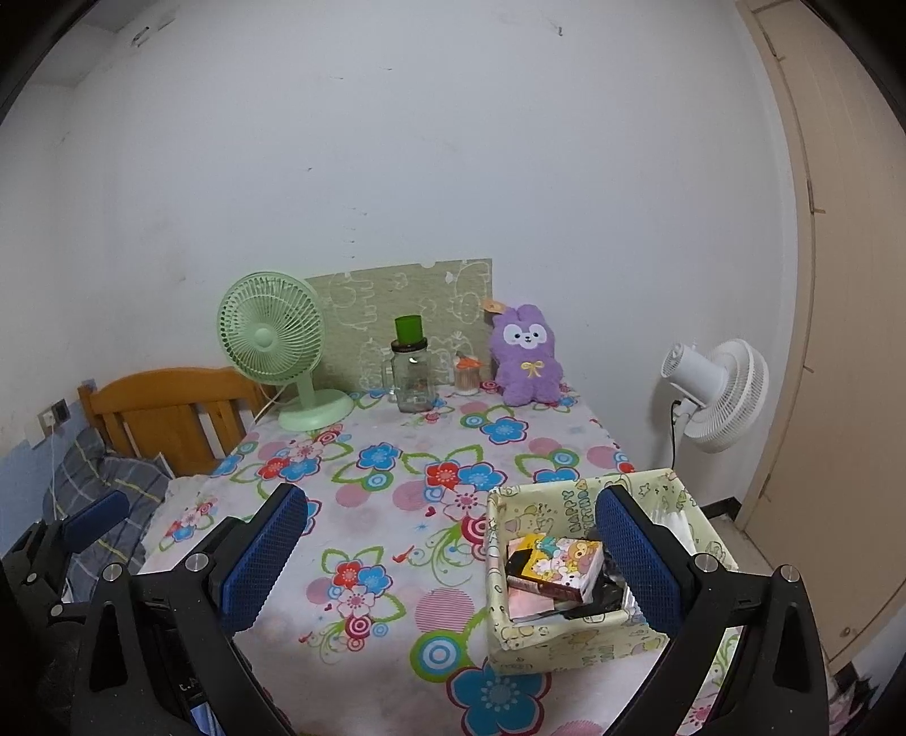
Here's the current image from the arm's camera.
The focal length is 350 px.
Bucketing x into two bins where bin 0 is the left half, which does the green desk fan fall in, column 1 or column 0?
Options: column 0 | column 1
column 0
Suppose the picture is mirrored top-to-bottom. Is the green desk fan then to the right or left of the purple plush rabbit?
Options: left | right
left
